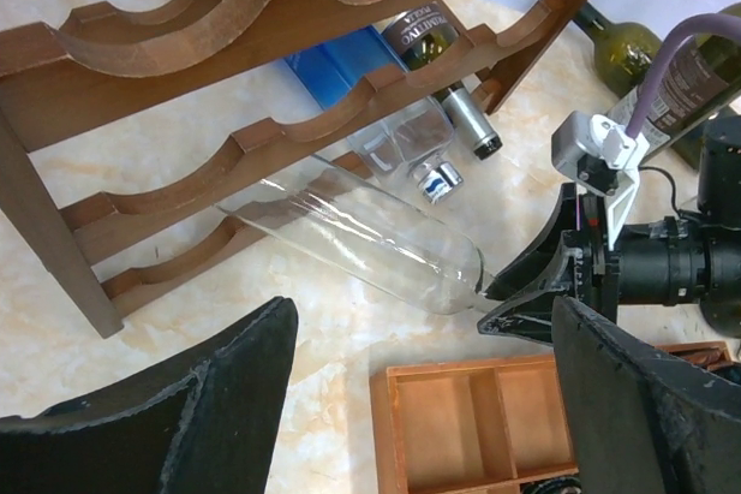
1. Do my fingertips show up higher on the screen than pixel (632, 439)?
Yes.
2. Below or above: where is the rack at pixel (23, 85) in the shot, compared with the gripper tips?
Above.
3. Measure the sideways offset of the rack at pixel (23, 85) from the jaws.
Left: 4.6in.
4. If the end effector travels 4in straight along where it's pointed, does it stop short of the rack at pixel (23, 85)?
No.
